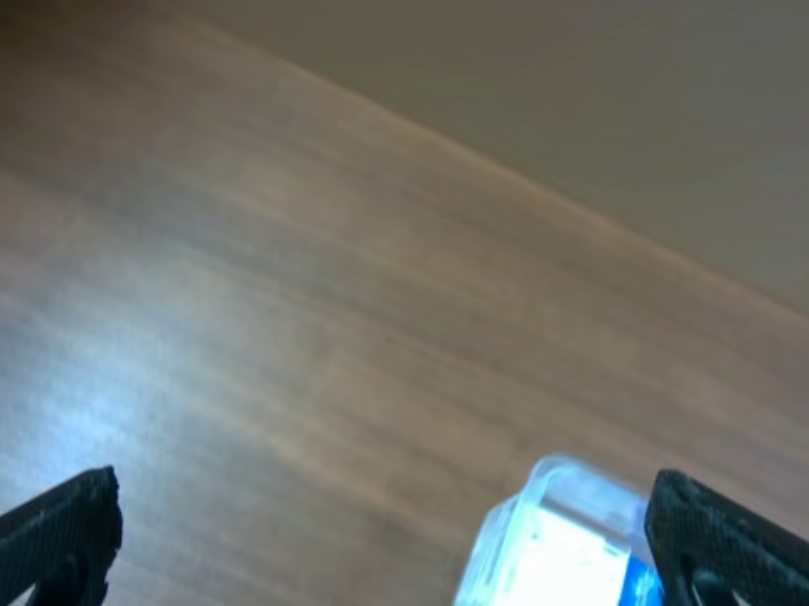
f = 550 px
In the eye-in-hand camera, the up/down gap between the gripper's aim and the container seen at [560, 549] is 222 mm down.
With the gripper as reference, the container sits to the right.
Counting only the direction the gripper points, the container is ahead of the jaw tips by 173 mm.
